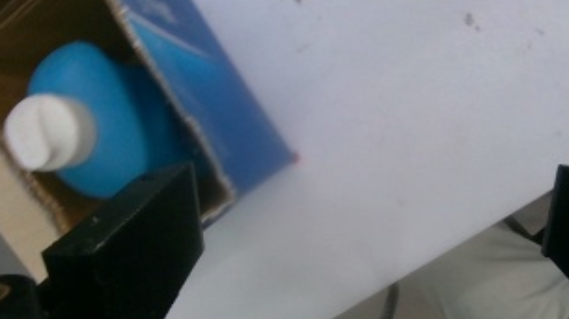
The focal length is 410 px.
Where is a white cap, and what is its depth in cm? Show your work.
Location: (51, 125)
Opposite edges: (50, 94), (50, 170)
Size in the image = 170 − 94 = 76 px
Physical size ≈ 3.2 cm
Distance = focal length × physical size ÷ size in the image = 410 × 3.2 ÷ 76 = 17.3 cm
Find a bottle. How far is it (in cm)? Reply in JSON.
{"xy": [92, 127], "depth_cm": 18.3}
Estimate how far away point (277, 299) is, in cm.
38.3
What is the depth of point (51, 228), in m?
0.405
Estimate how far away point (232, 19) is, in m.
0.347
